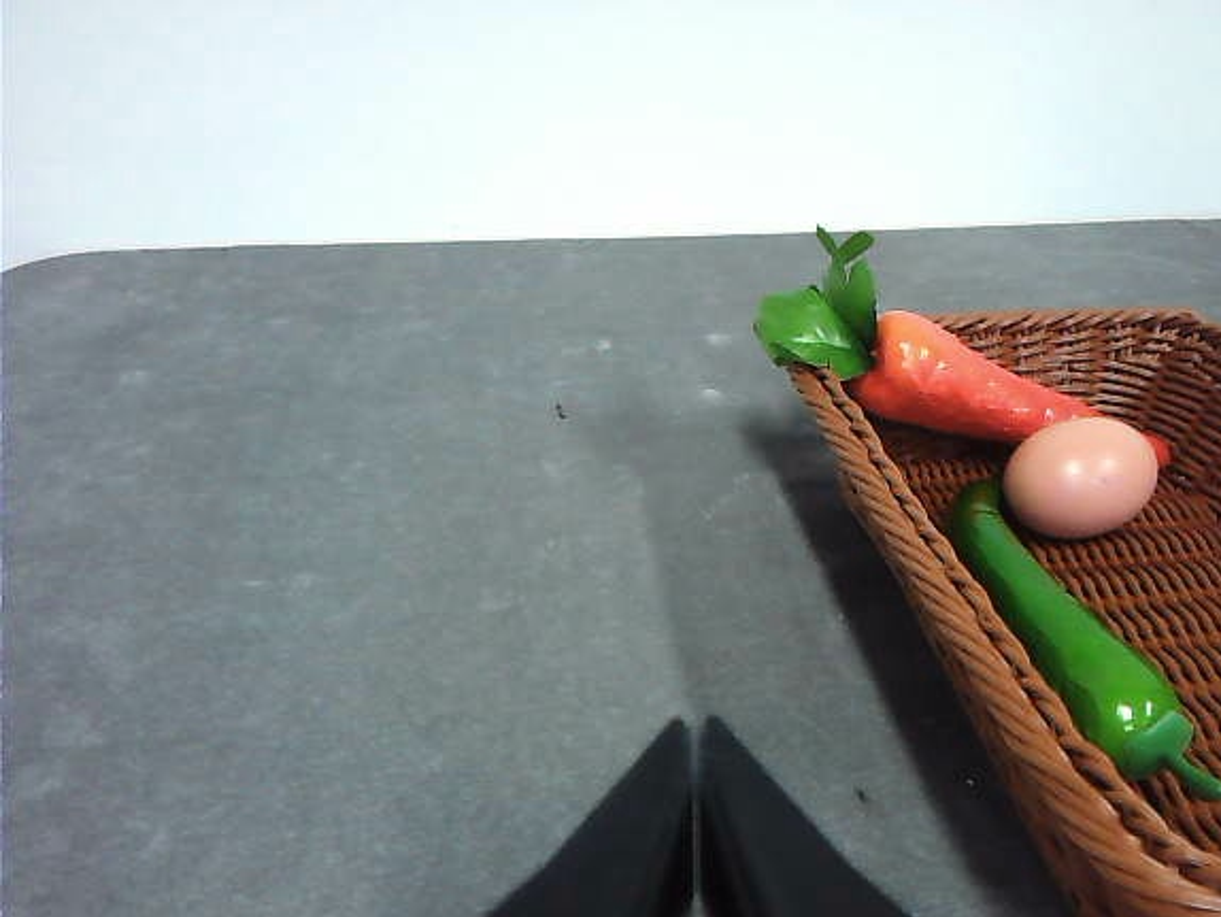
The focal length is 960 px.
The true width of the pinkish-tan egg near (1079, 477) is 5.5 cm.
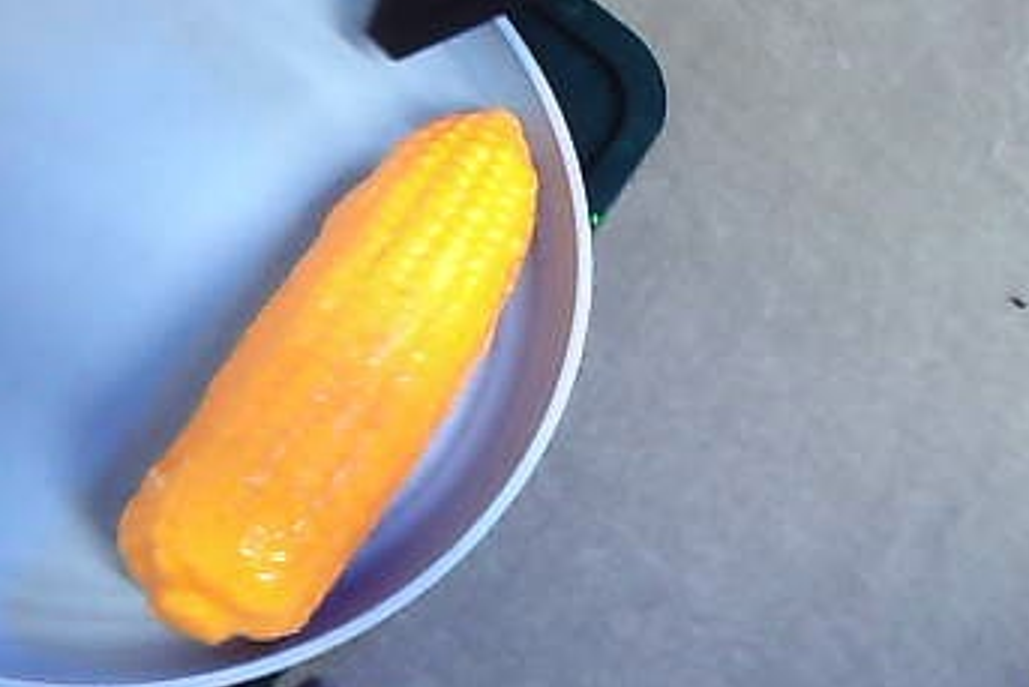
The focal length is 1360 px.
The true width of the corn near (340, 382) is 4.5 cm.
